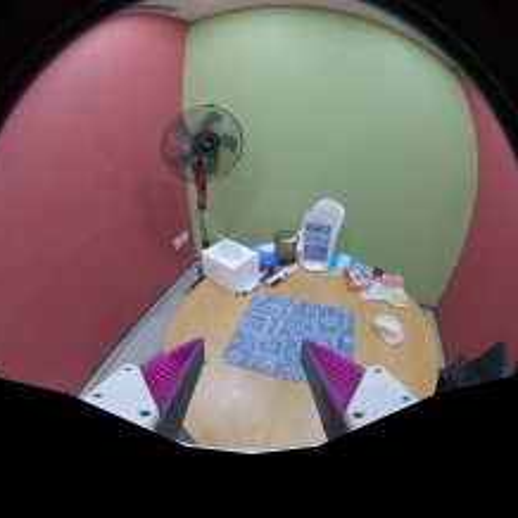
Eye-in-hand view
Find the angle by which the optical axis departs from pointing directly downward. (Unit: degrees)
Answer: 57
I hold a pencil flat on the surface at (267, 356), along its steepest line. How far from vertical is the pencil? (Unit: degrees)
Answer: 90
